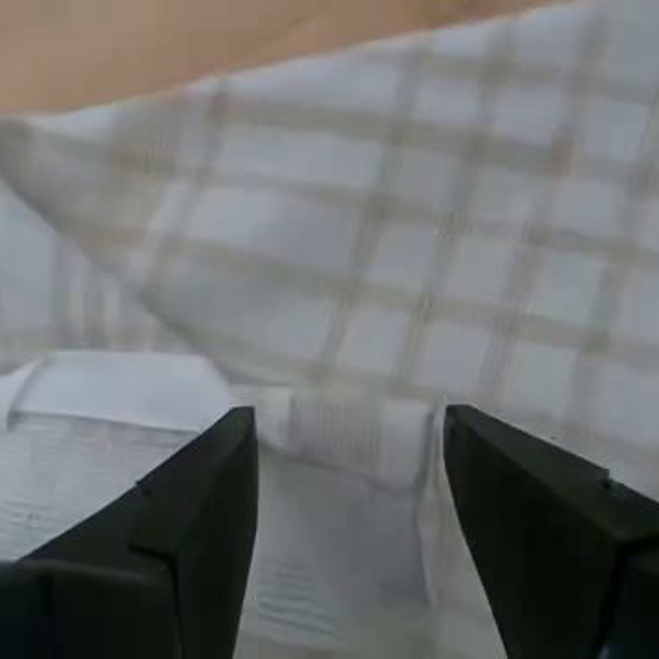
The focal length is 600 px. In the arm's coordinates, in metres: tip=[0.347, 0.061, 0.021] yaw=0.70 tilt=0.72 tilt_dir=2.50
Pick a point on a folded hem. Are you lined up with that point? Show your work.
Folded hem: at (334, 425)
Spot straight below the gripper: (359, 458)
Error right in the picture ~ -0.006 m
Error up in the picture ~ 0.007 m
Picture right, in the arm's axes = (cos(yaw), sin(yaw)) = (cos(0.70), sin(0.70)) = (0.765, 0.644)
Picture up, in the arm's axes = (-sin(yaw), cos(yaw)) = (-0.644, 0.765)
Move = error right * picture right + error up * picture up = -0.006 * (0.765, 0.644) + 0.007 * (-0.644, 0.765) = (-0.009, 0.001) m
Goal = tip + move = (0.347, 0.061) + (-0.009, 0.001) = (0.338, 0.062) m
Length of the move = sqrt((-0.009)**2 + 0.001**2) = 0.009 m
Lined up (within 0.02 m)? 0.009 < 0.02, so yes
